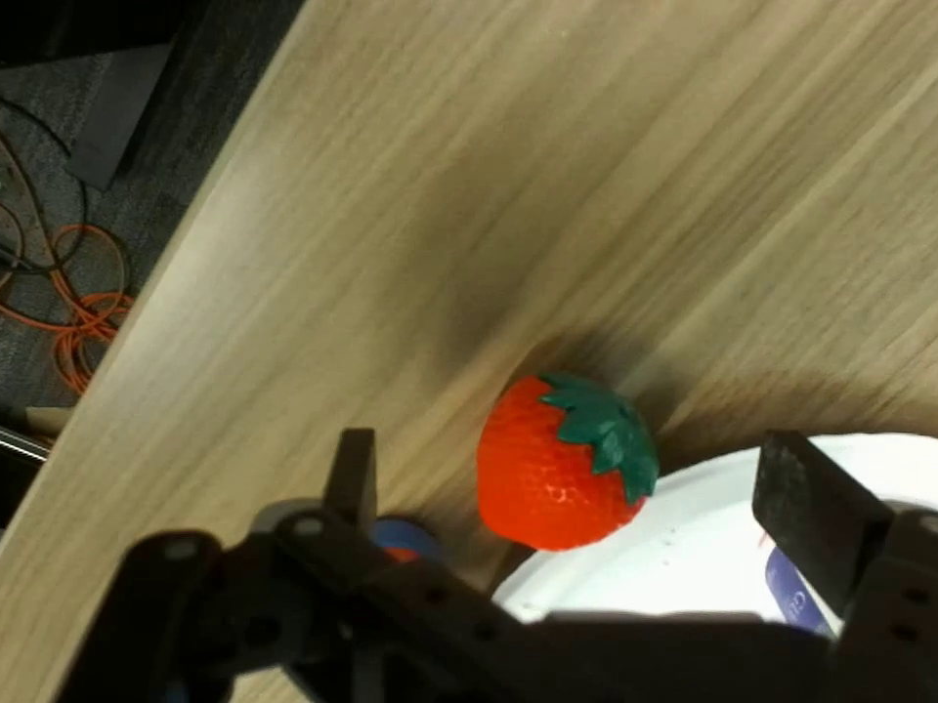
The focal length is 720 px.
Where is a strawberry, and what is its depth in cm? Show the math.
Pixel: (568, 452)
Edges: (480, 437), (651, 494)
Apparent size = sqrt((651 - 480)^2 + (494 - 437)^2) = 180 px
Physical size ≈ 4.4 cm
Distance from the camera = focal length * physical size / apparent size = 720 * 4.4 / 180 = 17.6 cm
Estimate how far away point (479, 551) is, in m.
0.232
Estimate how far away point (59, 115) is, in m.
1.193
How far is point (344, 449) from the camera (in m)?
0.142
